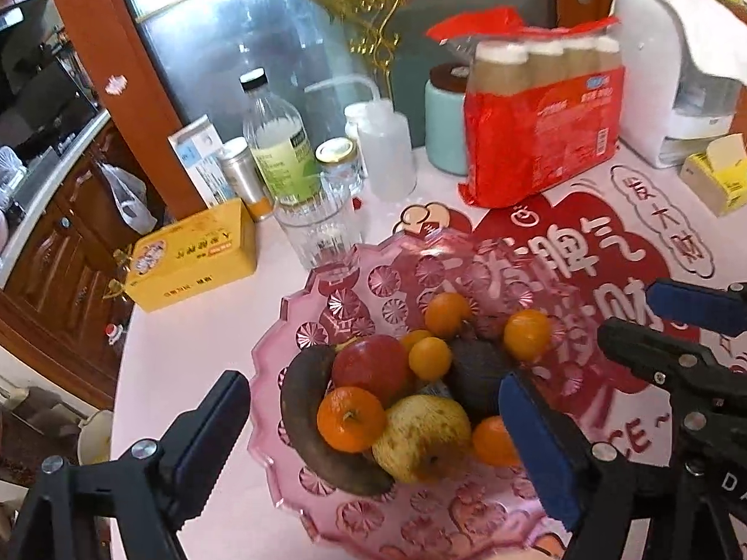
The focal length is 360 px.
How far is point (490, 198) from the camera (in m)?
0.40
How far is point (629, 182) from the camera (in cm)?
41.0
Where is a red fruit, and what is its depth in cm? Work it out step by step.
Pixel: (373, 363)
Edge pixels: (340, 352), (410, 380)
Apparent size = √((410 − 340)² + (380 − 352)²) = 75 px
Real size ≈ 5.7 cm
Depth = focal length × real size ÷ apparent size = 360 × 5.7 ÷ 75 = 27.4 cm
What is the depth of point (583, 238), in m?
0.37
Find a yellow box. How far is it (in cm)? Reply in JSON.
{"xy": [204, 251], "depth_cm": 40.0}
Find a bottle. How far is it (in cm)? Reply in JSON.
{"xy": [272, 127], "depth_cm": 38.2}
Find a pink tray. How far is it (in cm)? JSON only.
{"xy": [448, 524], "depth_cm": 19.5}
